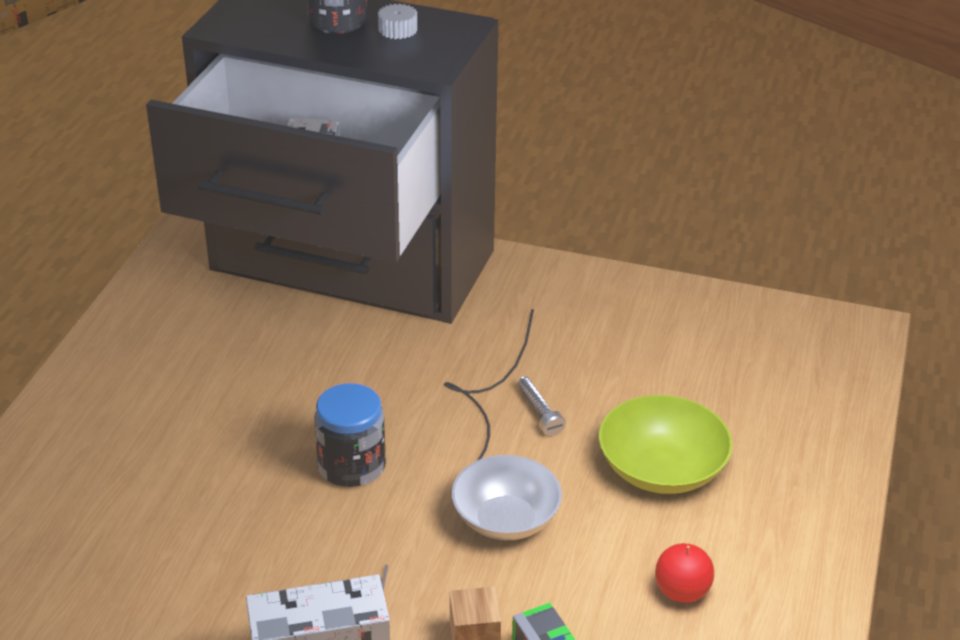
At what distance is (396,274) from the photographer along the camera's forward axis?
1.993 meters

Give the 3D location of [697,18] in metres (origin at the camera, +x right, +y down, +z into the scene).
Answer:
(0.571, -0.791, 4.133)

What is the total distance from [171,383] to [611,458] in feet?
1.805

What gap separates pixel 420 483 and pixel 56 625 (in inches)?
16.82

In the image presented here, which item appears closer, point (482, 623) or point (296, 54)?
point (482, 623)

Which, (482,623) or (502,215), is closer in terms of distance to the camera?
(482,623)

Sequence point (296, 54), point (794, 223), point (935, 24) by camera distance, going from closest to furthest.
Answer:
1. point (296, 54)
2. point (794, 223)
3. point (935, 24)

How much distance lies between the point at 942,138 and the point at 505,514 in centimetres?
228.3

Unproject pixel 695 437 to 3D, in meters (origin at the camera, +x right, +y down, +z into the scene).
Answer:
(0.252, 0.138, 1.843)

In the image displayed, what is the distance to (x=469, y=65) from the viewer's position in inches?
73.29

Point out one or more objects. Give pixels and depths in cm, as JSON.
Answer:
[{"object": "bolt", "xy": [547, 416], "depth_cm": 184.8}, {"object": "jar", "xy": [350, 435], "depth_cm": 174.1}]

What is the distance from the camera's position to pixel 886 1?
12.919ft

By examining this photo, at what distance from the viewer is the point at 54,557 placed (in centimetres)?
170.4

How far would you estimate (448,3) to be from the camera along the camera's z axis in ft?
13.728

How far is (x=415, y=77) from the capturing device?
1.826m

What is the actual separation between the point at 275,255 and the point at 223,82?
0.765 ft

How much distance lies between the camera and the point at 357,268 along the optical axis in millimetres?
1962

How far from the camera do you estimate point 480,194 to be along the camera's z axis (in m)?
2.029
